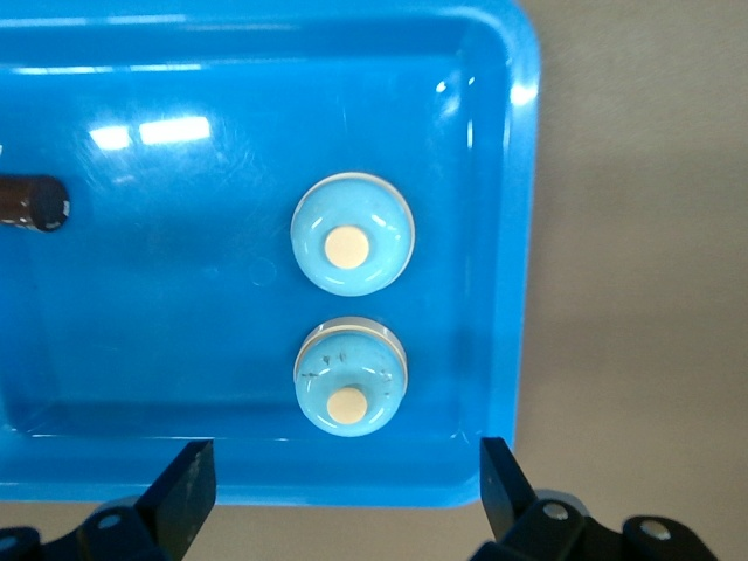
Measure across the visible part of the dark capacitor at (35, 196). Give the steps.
Real span ~ 2.8 cm
Edges: (35, 175), (35, 229)
Span in the image = 229 - 175 = 54 px
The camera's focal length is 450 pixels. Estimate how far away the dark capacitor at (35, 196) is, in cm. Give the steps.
Depth = focal length * real span / span in the image = 450 * 2.8 / 54 = 23.3 cm
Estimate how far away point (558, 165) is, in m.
0.23
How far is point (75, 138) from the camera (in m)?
0.24
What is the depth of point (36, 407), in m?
0.28
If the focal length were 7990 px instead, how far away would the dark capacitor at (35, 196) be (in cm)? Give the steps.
Depth = focal length * real span / span in the image = 7990 * 2.8 / 54 = 414.3 cm
